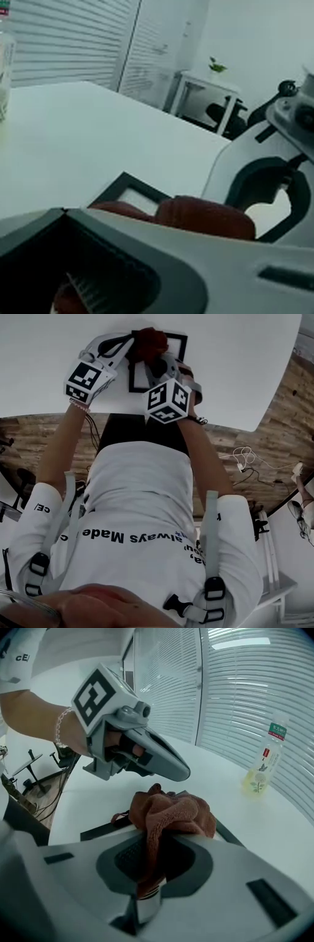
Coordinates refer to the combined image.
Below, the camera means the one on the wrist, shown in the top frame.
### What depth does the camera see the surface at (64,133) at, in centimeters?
~29.6 cm.

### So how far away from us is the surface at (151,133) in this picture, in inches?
~16.5 in.

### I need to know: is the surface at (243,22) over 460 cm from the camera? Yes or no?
No.

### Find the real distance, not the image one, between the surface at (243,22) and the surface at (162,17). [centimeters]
~227.5 cm.

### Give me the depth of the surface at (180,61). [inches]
~80.9 in.

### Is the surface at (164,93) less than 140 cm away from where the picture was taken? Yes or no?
No.

